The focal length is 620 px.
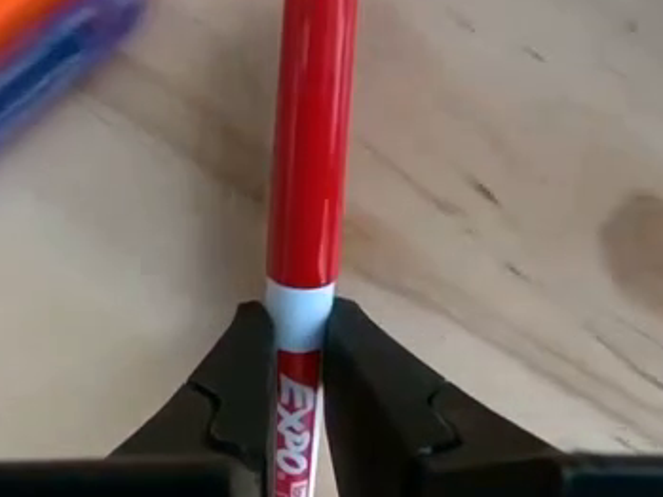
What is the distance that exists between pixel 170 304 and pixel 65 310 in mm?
21

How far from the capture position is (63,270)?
0.363 ft

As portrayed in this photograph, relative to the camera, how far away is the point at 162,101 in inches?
3.90

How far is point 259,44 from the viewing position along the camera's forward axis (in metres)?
0.10

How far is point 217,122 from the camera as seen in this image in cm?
10.1

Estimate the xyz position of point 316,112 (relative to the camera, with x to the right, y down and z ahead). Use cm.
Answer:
(-0.2, -2.0, 9.0)

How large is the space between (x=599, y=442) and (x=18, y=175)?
0.12m

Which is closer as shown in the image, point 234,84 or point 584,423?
point 234,84

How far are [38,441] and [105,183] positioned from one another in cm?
6.3

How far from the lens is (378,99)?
0.10 metres

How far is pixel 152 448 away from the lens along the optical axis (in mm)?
59

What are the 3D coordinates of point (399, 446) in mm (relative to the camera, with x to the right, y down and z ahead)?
(7, 20, 64)

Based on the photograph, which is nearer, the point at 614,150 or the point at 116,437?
the point at 614,150

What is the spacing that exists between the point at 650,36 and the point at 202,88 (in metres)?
0.07

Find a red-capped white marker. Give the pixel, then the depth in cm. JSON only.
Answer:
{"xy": [308, 129], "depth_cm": 9.1}

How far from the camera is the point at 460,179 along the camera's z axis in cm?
10.7

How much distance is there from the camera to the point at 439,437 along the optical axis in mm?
65

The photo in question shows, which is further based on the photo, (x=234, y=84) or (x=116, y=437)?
(x=116, y=437)
